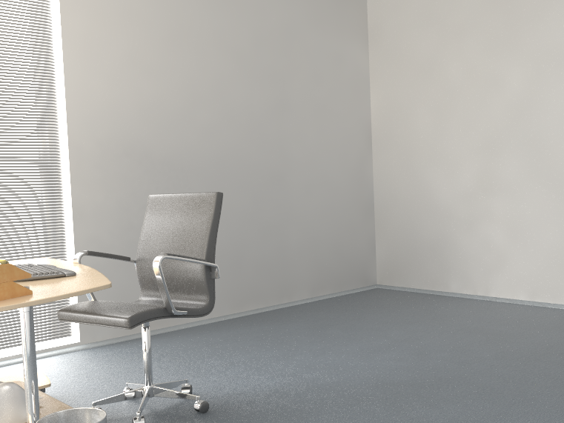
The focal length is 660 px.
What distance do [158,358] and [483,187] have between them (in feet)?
10.2

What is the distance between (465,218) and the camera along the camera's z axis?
5756 mm

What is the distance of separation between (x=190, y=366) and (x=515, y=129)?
3252 mm

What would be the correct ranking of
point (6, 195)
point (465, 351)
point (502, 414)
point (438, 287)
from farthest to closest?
point (438, 287)
point (6, 195)
point (465, 351)
point (502, 414)

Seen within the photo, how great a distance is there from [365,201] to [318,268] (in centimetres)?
90

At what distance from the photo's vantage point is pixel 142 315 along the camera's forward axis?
286cm

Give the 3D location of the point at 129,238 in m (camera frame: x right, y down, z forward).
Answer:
(-1.10, 0.20, 4.79)

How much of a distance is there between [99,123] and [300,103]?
193 cm

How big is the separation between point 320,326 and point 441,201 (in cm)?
183

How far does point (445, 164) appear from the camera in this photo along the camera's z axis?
5877 mm

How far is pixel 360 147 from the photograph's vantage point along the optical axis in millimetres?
6412

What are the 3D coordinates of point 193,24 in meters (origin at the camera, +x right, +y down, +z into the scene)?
(-0.69, -1.45, 5.14)

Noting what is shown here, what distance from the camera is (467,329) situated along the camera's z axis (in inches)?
180

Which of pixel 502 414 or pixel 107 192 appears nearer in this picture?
pixel 502 414

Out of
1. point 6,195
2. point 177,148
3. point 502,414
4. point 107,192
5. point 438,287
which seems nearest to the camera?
point 502,414

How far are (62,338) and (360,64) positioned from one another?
3722 mm

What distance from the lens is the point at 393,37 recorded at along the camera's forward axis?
6248 mm

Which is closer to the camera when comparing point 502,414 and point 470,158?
point 502,414

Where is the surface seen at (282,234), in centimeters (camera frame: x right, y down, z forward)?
(0, 20, 575)

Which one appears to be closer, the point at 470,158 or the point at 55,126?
the point at 55,126

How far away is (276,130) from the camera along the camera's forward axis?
5698mm

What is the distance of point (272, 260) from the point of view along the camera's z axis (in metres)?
5.67

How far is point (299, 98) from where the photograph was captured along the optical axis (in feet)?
19.3
